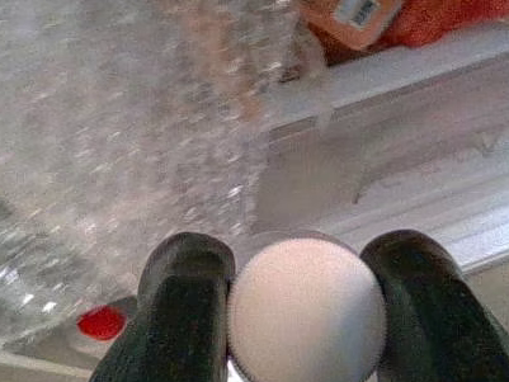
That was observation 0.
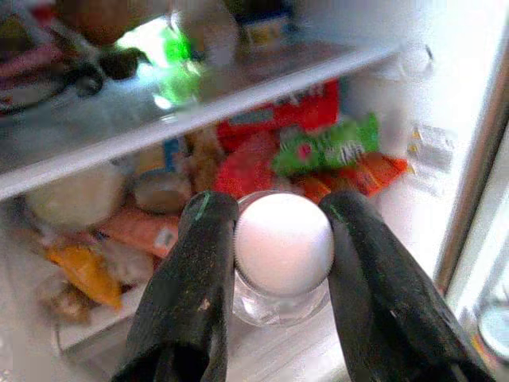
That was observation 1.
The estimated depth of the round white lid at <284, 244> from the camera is 3.3 in.
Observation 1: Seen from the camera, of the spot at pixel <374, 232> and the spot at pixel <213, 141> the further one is the spot at pixel <213, 141>.
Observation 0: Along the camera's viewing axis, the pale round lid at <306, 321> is 3.2 in out.
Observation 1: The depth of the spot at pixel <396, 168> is 20.2 in.
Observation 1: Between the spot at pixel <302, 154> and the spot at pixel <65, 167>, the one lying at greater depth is the spot at pixel <302, 154>.
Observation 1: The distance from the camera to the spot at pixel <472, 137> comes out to 16.3 in.
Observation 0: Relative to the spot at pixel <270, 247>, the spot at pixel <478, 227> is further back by 20.5 in.
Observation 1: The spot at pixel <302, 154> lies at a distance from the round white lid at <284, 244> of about 15.0 in.
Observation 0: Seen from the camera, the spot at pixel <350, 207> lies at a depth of 24.3 in.
